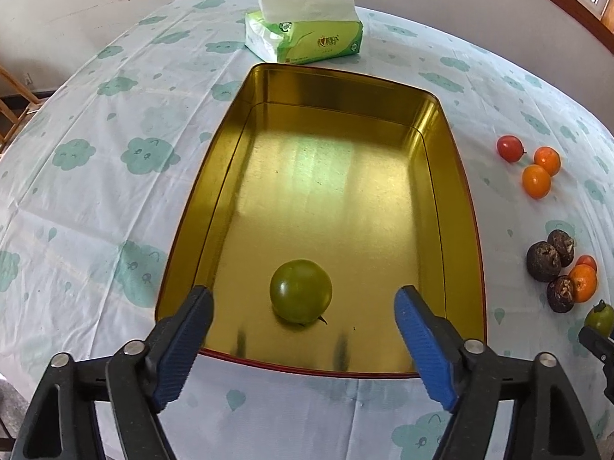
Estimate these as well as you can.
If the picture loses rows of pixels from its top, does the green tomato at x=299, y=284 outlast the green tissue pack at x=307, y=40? yes
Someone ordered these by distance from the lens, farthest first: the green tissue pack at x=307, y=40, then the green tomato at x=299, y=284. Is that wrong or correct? correct
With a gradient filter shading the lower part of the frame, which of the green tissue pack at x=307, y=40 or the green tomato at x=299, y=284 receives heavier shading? the green tomato
